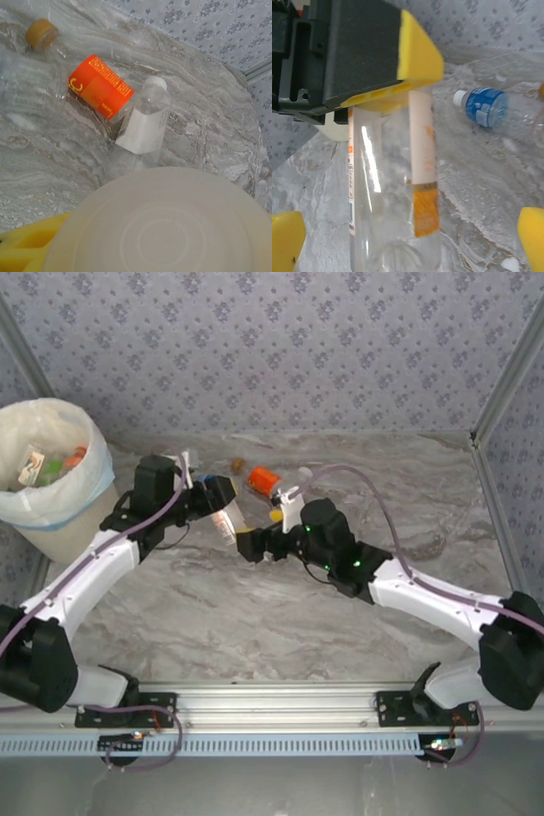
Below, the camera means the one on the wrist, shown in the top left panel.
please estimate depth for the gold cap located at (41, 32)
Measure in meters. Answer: 0.274 m.
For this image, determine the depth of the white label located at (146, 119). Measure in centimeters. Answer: 33.8 cm.
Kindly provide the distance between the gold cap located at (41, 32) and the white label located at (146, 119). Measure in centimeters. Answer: 17.5 cm.
